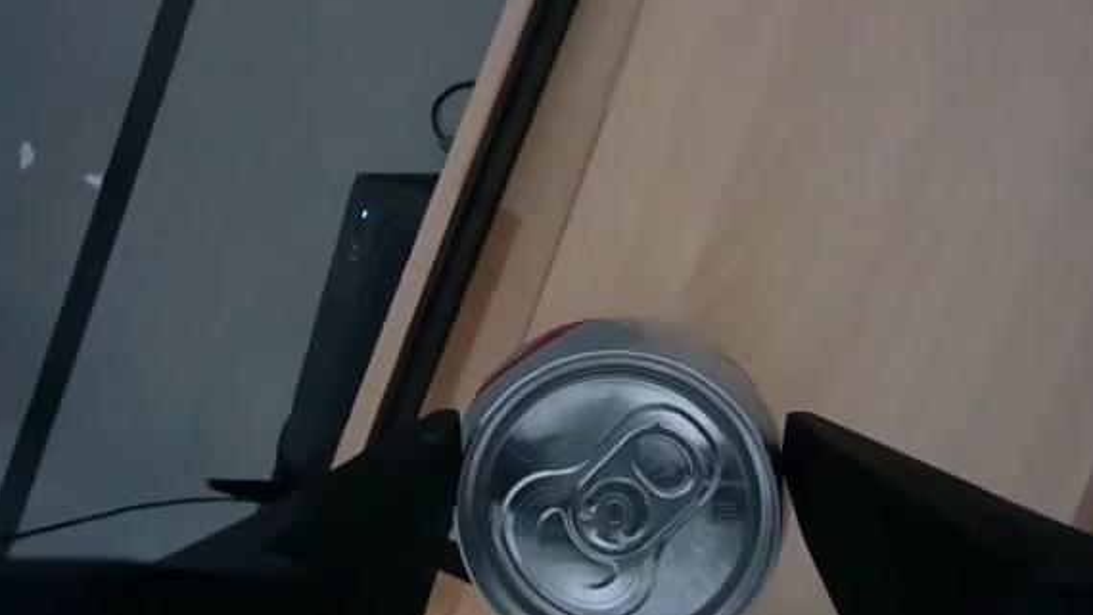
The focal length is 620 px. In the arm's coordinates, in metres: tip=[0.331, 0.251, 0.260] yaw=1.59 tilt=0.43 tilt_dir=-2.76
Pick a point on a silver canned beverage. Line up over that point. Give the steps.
Silver canned beverage: at (614, 493)
Going straight down, the gripper lands at: (629, 443)
Offset right in the image ≈ -0.002 m
Offset up in the image ≈ -0.007 m
Image right, in the arm's axes = (cos(yaw), sin(yaw)) = (cos(1.59), sin(1.59)) = (-0.019, 1.000)
Image up, in the arm's axes = (-sin(yaw), cos(yaw)) = (-1.000, -0.019)
Move = offset right * image right + offset up * image up = -0.002 * (-0.019, 1.000) + (-0.007) * (-1.000, -0.019) = (0.007, -0.002) m
New position = tip + move = (0.331, 0.251) + (0.007, -0.002) = (0.338, 0.249) m
Distance to move = sqrt(0.007^2 + (-0.002)^2) = 0.007 m
Lined up already (within 0.02 m)? 0.007 < 0.02, so yes
